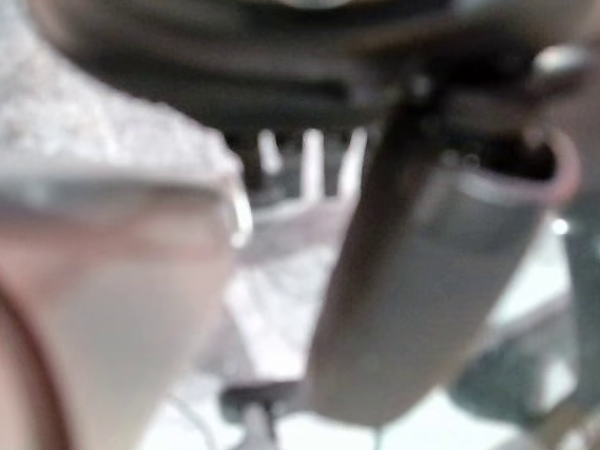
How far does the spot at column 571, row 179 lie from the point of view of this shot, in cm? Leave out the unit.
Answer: 4.7
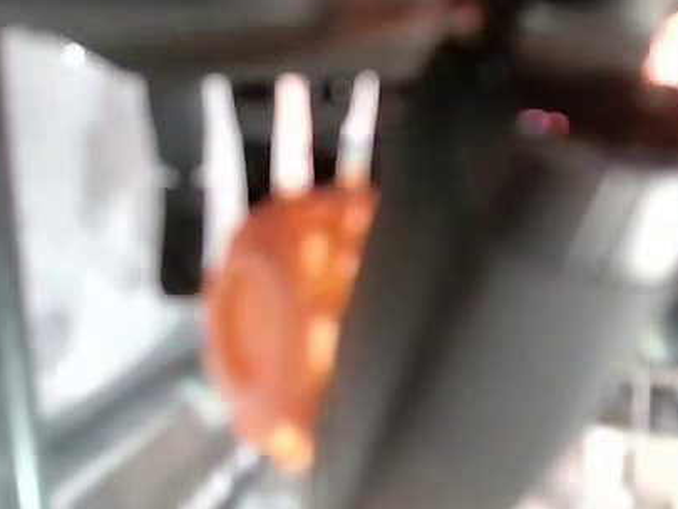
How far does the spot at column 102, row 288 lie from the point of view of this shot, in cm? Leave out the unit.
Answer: 40.7
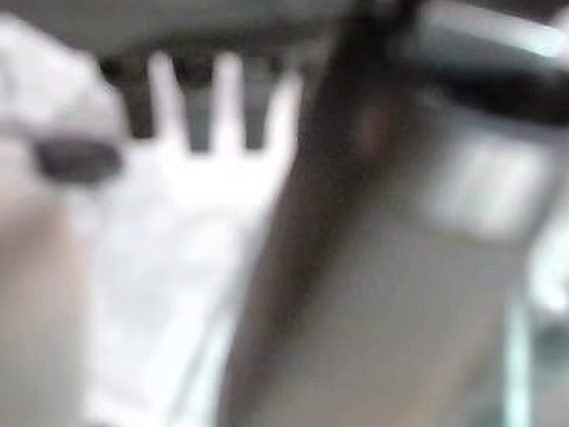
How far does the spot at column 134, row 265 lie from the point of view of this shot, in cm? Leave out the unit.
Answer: 54.2
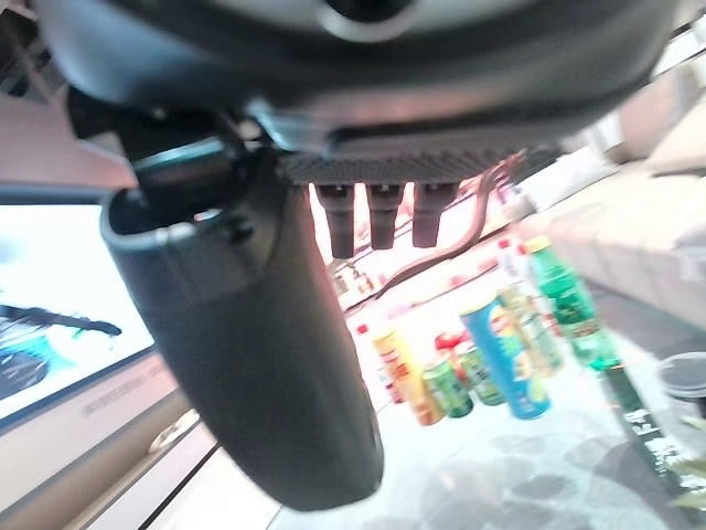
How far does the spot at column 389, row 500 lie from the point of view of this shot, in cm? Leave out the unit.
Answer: 51.4
